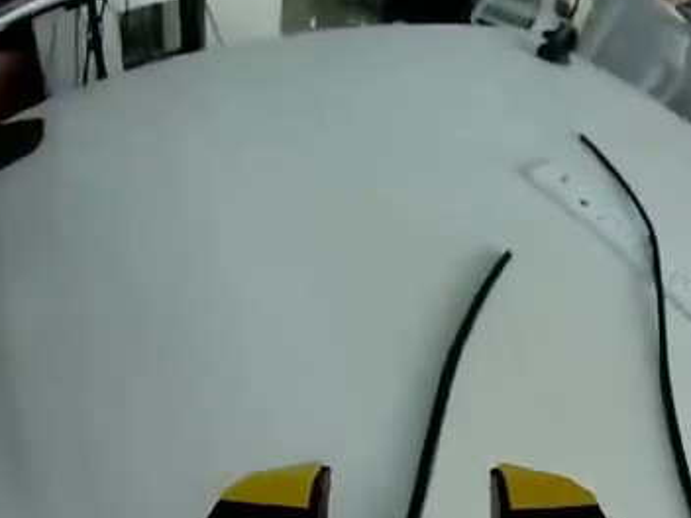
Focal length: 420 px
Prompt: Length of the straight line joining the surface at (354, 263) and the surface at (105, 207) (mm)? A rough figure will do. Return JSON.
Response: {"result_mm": 199}

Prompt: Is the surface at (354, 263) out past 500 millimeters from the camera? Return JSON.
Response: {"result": false}

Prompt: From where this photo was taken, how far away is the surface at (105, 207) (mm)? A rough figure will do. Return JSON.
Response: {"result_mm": 281}

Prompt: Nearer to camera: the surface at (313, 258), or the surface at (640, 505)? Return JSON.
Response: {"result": "surface at (640, 505)"}

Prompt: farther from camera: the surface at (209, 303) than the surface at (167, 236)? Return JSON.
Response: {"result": false}

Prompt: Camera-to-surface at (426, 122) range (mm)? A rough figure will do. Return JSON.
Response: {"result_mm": 403}

